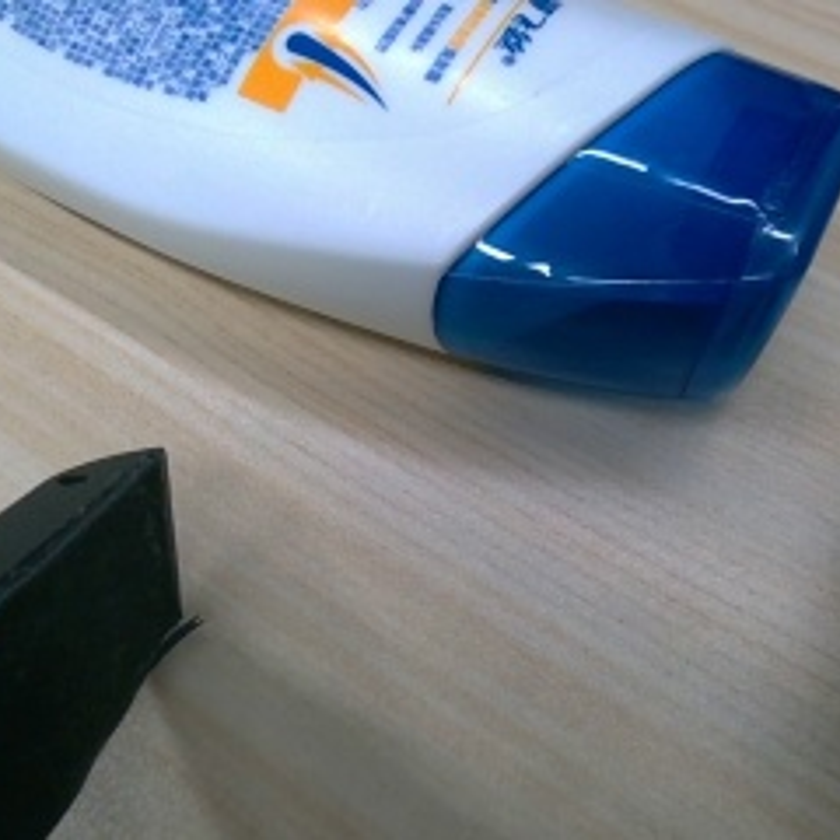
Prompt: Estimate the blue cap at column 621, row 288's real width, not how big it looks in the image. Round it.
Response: It measures about 0.03 metres.

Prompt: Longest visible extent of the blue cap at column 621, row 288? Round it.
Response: It's 0.04 metres long.

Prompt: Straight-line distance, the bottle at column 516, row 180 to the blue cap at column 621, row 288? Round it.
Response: Estimated: 0.02 metres.

